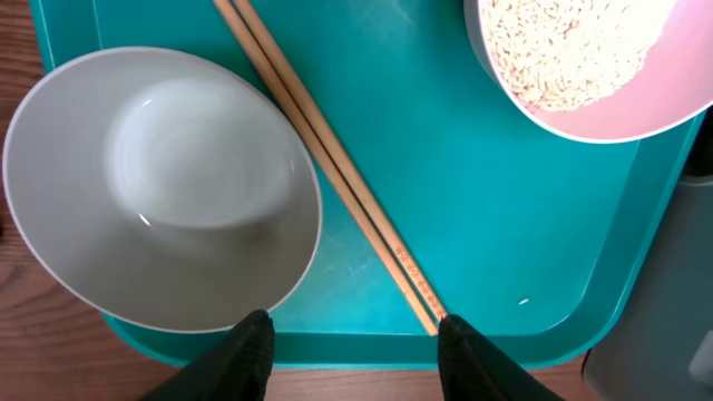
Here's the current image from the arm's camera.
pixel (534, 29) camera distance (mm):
153
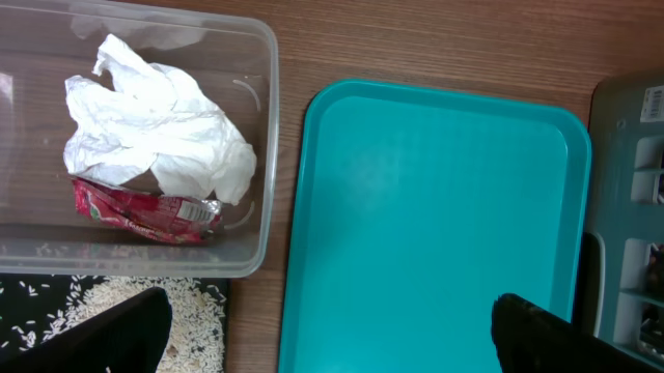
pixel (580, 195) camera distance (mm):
354
